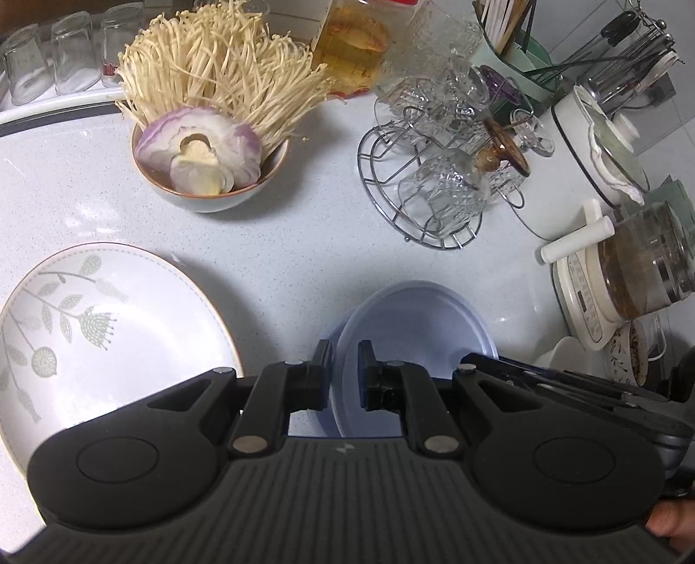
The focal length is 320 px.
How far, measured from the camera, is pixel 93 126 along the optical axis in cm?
22.7

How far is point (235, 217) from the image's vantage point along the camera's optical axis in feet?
0.856

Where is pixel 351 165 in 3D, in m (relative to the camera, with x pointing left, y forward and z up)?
(-0.004, 0.327, 0.112)

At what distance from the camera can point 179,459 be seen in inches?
1.97

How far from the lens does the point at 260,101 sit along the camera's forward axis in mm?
204

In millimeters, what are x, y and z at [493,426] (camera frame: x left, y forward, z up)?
(-33, 62, -35)

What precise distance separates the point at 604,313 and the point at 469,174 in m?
0.362

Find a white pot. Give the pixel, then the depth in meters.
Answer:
(554, 177), 0.343 meters

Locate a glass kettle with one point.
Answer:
(643, 273)

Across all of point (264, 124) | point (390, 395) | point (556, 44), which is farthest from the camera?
point (556, 44)

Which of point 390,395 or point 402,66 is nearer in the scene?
point 390,395

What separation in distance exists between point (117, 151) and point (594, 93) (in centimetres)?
64.9

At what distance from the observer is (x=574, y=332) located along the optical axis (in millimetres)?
373

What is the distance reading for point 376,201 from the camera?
322mm

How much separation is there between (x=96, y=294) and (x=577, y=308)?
522mm

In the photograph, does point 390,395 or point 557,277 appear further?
point 557,277

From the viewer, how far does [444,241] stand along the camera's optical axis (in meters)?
0.340

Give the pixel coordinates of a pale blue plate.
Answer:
[417, 330]

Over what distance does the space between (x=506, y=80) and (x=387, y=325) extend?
0.311 metres

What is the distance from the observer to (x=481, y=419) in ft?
0.227
